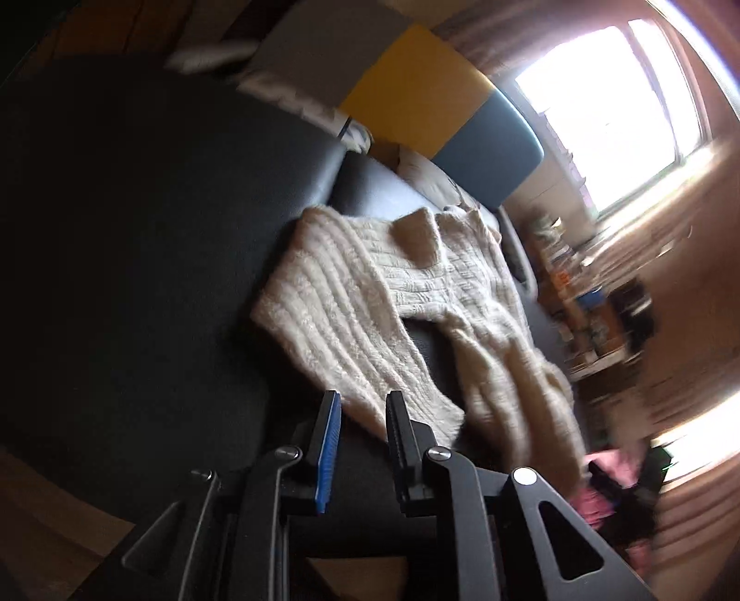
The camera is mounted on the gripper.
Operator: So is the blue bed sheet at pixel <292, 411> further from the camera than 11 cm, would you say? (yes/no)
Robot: I don't see any blue bed sheet in this image.
